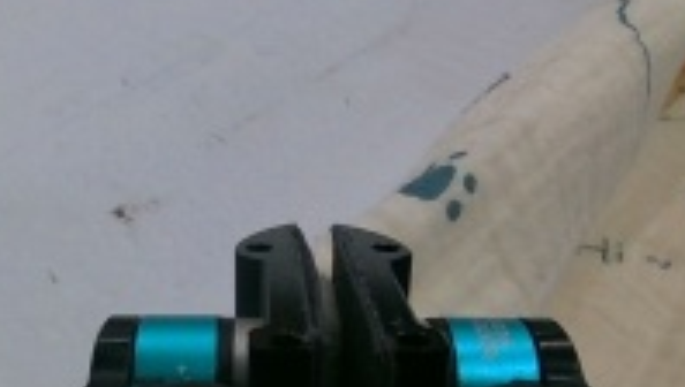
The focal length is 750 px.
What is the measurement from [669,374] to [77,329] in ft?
0.462

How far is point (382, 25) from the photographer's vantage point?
0.284m

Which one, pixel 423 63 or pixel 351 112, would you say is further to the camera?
pixel 423 63

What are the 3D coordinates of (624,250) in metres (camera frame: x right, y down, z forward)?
(0.077, 0.016, 0.218)

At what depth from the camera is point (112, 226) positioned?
190mm

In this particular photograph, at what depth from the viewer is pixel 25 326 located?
0.535 feet

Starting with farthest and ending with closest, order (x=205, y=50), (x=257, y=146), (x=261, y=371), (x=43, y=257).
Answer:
(x=205, y=50) > (x=257, y=146) > (x=43, y=257) > (x=261, y=371)

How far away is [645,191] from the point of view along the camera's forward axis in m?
0.237

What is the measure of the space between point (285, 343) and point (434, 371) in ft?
0.050

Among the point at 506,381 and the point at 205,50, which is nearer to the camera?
the point at 506,381

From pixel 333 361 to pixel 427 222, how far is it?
4.4cm

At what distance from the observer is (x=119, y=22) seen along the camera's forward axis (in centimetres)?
25.8

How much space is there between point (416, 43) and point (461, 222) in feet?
0.507

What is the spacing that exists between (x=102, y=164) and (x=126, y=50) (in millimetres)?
58

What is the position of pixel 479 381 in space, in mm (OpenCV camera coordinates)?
(13, 19, 76)

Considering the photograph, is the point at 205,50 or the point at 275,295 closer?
the point at 275,295

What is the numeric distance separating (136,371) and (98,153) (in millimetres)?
143

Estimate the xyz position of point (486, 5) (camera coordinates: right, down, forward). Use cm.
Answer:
(5.4, -7.2, 30.8)

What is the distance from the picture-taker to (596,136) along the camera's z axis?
19.1 centimetres

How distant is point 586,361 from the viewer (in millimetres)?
186

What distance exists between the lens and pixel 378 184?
0.220 metres

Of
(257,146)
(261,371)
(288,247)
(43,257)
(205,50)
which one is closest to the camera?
(261,371)

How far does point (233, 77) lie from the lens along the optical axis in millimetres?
246
